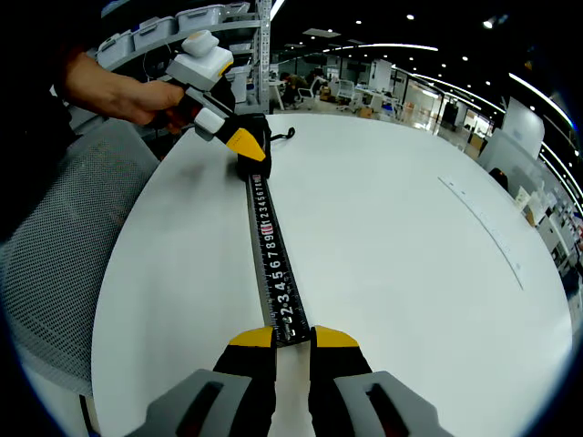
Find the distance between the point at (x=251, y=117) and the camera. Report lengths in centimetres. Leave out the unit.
22.3

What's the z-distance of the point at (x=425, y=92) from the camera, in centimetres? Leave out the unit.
322.8

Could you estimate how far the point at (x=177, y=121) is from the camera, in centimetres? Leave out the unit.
19.7

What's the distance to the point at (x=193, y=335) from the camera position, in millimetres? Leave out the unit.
117

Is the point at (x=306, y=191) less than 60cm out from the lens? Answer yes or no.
yes

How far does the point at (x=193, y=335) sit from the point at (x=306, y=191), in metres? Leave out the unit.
0.203

